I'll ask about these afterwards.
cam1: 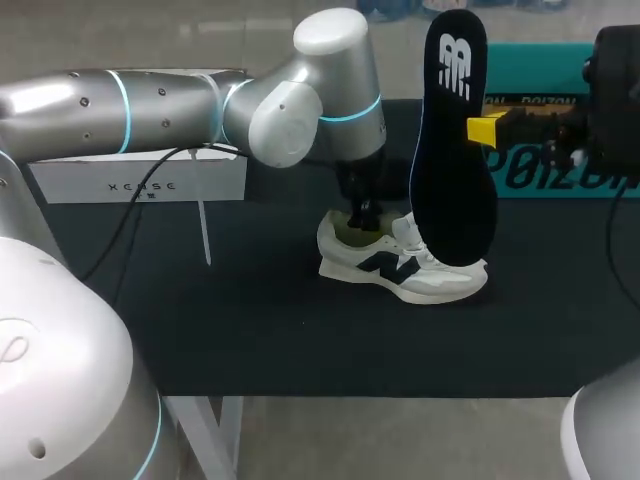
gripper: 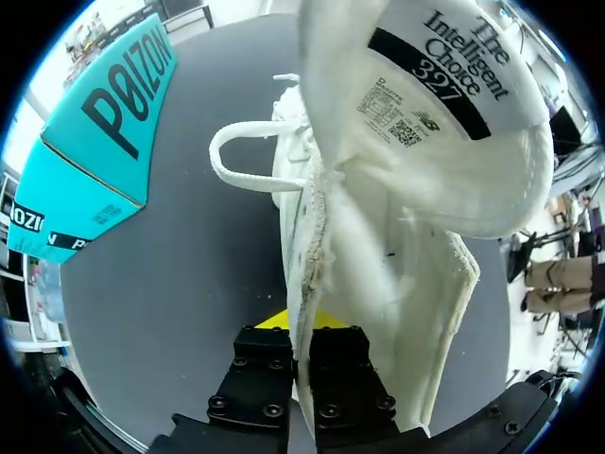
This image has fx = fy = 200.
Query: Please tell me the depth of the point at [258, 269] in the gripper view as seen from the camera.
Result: 0.158 m
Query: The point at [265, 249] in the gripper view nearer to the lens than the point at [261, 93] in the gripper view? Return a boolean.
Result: true
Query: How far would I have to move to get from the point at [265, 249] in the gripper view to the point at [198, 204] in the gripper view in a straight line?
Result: 0.080 m
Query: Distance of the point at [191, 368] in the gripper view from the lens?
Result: 0.134 m
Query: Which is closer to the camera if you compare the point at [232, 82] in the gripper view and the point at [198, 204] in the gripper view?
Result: the point at [198, 204] in the gripper view
